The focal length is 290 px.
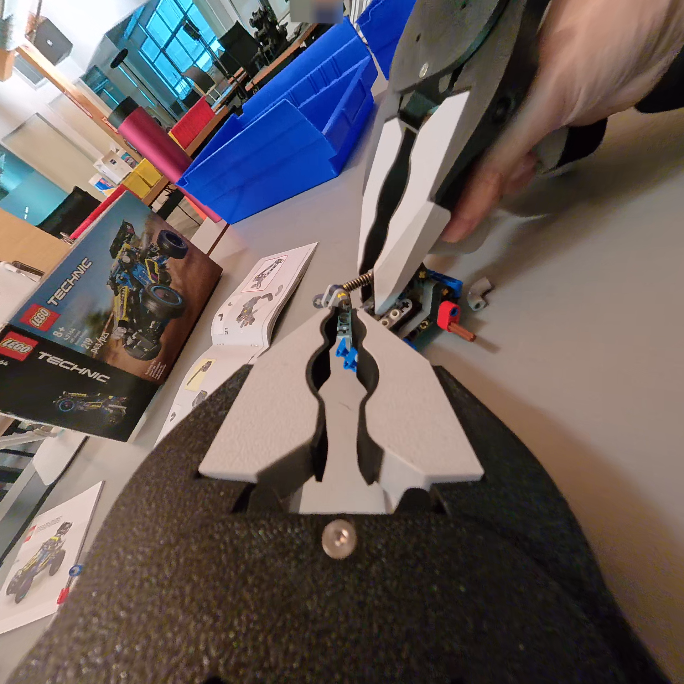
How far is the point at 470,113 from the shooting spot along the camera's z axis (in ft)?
0.361

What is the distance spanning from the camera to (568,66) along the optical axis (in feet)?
0.367

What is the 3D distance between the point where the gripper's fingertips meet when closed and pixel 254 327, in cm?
15.0

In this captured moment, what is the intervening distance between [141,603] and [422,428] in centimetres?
6.3

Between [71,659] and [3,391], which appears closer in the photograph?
[71,659]

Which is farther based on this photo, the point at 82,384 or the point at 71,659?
the point at 82,384

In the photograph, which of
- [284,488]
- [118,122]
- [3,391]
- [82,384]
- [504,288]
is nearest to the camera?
[284,488]

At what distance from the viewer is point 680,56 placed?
0.119 m

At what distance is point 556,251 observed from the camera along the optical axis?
162 mm

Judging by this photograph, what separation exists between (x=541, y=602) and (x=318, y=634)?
3.3 centimetres

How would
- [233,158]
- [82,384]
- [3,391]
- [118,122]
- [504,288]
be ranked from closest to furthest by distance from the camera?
[504,288] → [3,391] → [82,384] → [233,158] → [118,122]

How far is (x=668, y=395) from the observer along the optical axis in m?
0.108

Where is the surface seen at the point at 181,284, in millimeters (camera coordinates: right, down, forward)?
(-211, -76, 377)

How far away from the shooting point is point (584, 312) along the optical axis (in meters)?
0.139

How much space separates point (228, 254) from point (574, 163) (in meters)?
0.439

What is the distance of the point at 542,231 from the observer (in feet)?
0.571

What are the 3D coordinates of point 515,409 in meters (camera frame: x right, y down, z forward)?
(0.081, 0.031, 0.134)

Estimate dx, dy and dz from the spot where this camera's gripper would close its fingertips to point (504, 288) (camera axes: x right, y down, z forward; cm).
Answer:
(9.5, -1.7, 1.5)

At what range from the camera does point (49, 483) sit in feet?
1.227

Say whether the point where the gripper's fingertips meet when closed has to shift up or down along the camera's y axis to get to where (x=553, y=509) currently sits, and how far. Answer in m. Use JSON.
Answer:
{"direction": "down", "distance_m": 0.048}

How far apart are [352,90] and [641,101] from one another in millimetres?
351

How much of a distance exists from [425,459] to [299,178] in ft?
1.413

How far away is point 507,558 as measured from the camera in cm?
4.8

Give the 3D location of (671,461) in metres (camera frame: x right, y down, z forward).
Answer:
(0.115, 0.042, 0.100)

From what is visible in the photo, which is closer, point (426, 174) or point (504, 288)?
point (426, 174)

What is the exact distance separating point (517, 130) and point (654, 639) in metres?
0.180

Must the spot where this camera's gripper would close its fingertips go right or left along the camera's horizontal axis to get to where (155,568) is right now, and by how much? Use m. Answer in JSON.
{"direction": "left", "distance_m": 0.030}
